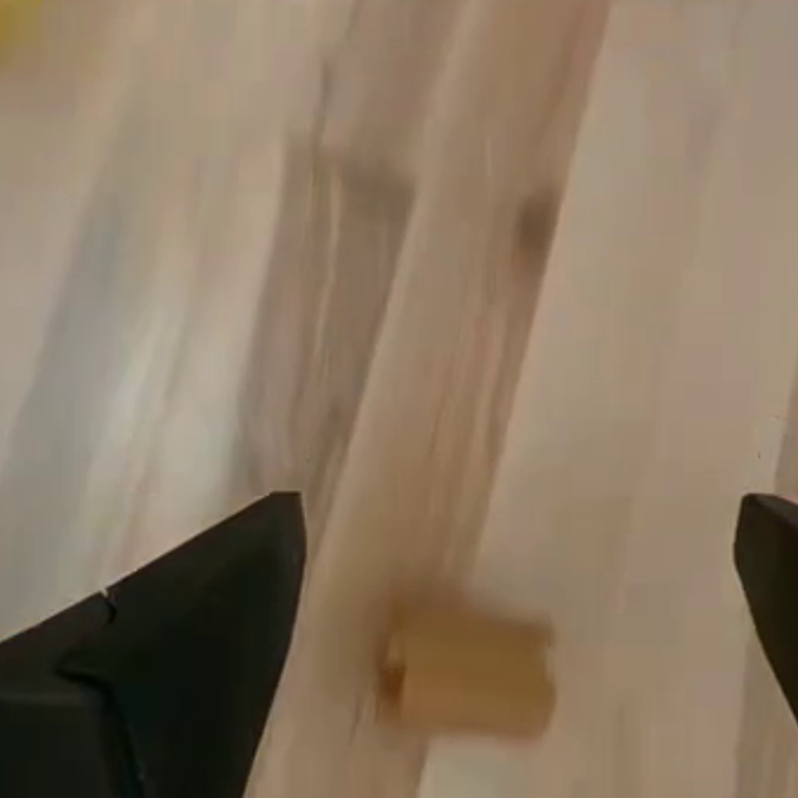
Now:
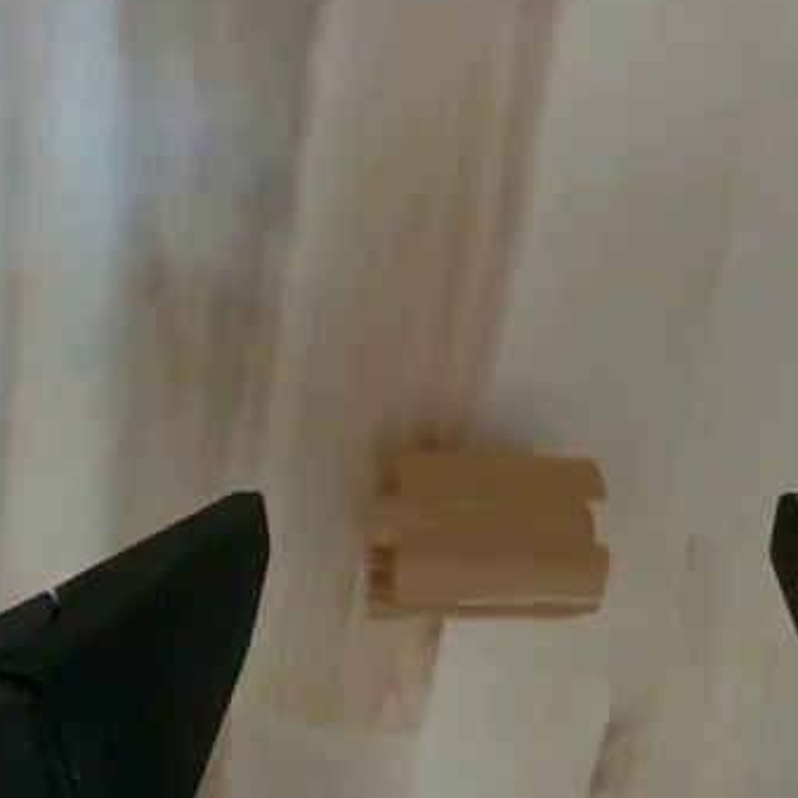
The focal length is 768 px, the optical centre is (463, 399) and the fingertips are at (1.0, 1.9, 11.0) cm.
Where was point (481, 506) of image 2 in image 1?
[467, 643]
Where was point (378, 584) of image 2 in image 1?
[389, 697]
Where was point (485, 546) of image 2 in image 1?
[468, 671]
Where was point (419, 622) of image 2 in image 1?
[411, 739]
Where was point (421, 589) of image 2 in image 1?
[418, 705]
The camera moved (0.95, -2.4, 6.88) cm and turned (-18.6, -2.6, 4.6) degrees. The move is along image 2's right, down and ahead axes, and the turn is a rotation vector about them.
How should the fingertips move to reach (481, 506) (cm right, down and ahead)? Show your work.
In image 1: (467, 643)
Lens distortion: small
Corrected for the turn = (467, 643) rotated by (18.6, 2.6, -4.6) degrees = (510, 384)
Shift in y = 384 - 506 = -122 px
Pixels from centre = 384 - 399 = -15 px
Depth = (focal length × move down - pixels from centre × move ahead) / shift = (768 × (-2.4) - (-15) × 6.88) / (-122) = (-1843.2 - (-103.2)) / (-122) = -1740 / (-122) = 14.3 cm
Right of the camera = (x - centre x) × depth / focal length = (481 - 463) × 14.3 / 768 = 0.3 cm
Down from the camera = (y - centre y) × depth / focal length = (506 - 399) × 14.3 / 768 = 2.0 cm
From the fingertips = (right, down, depth) - fingertips = (0.3, 2.0, 14.3) - (1.0, 1.9, 11.0) = (-0.7, 0.1, 3.3) cm
Would the fingertips close on that exact spot? no
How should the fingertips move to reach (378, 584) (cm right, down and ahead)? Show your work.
In image 1: (389, 697)
Lens distortion: small
Corrected for the turn = (389, 697) rotated by (18.6, 2.6, -4.6) degrees = (441, 437)
Shift in y = 437 - 584 = -147 px
Pixels from centre = 437 - 399 = 38 px
Depth = (focal length × move down - pixels from centre × move ahead) / shift = (768 × (-2.4) - 38 × 6.88) / (-147) = (-1843.2 - 261.44) / (-147) = -2104.64 / (-147) = 14.3 cm
Right of the camera = (x - centre x) × depth / focal length = (378 - 463) × 14.3 / 768 = -1.6 cm
Down from the camera = (y - centre y) × depth / focal length = (584 - 399) × 14.3 / 768 = 3.4 cm
From the fingertips = (right, down, depth) - fingertips = (-1.6, 3.4, 14.3) - (1.0, 1.9, 11.0) = (-2.6, 1.5, 3.3) cm
Would the fingertips close on that exact spot? no
